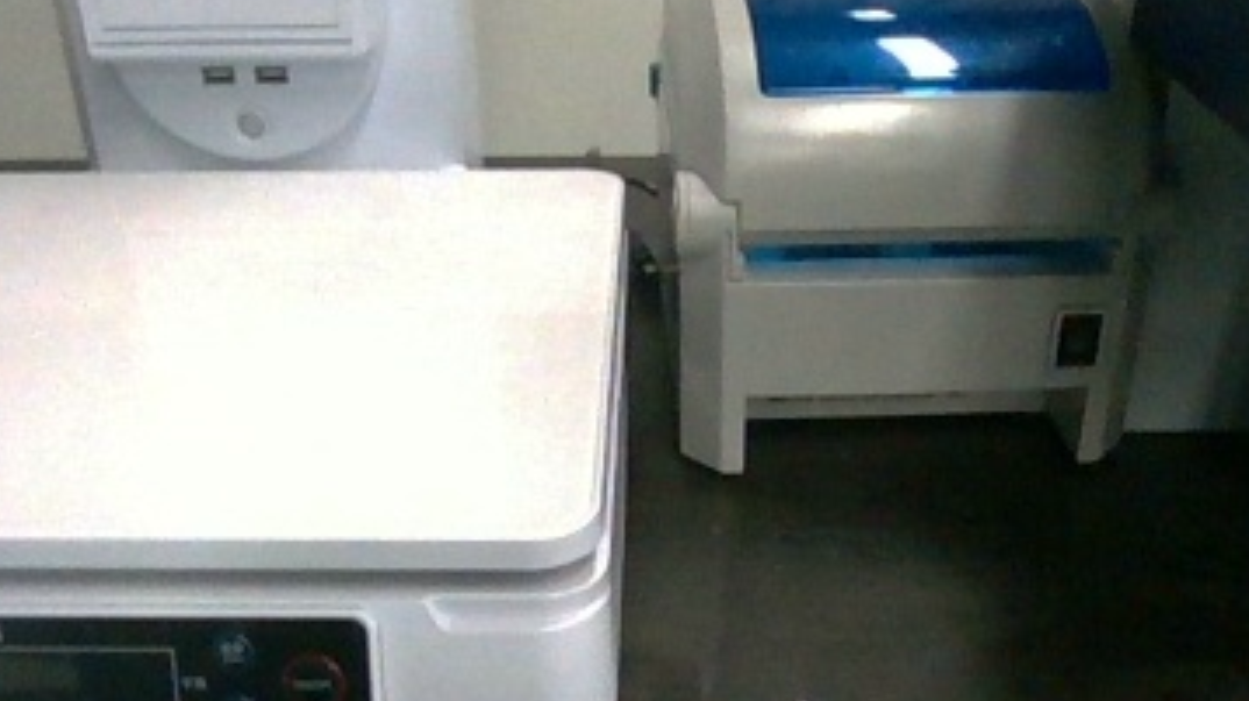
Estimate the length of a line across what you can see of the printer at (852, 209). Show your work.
Actual span ≈ 16.8 cm
Opposite edges: (675, 215), (1146, 201)
Apparent span = √((1146 − 675)² + (215 − 201)²) = 471 px
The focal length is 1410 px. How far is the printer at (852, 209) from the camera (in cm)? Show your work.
Distance from the camera = focal length × actual span / apparent span = 1410 × 16.8 / 471 = 50.3 cm
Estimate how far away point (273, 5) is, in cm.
60.5
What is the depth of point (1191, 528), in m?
0.519
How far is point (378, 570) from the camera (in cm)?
36.7
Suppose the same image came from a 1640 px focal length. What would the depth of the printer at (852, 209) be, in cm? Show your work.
Distance from the camera = focal length × actual span / apparent span = 1640 × 16.8 / 471 = 58.5 cm
